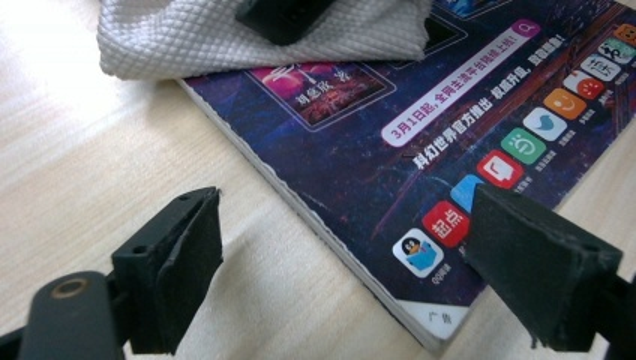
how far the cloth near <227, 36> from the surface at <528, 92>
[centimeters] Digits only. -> 12.1
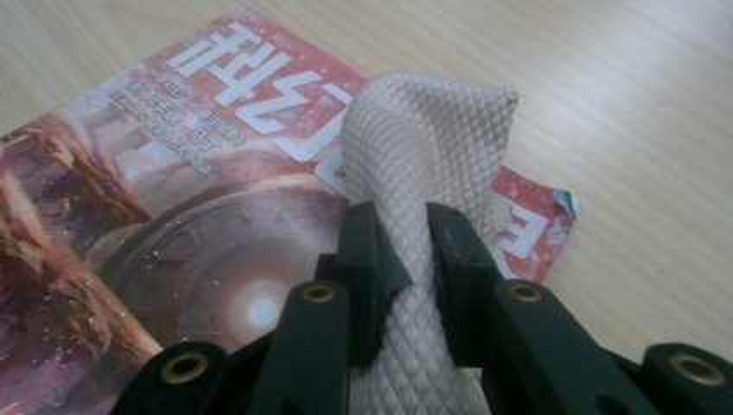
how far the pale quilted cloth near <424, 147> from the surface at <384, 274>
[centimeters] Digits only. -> 4.7
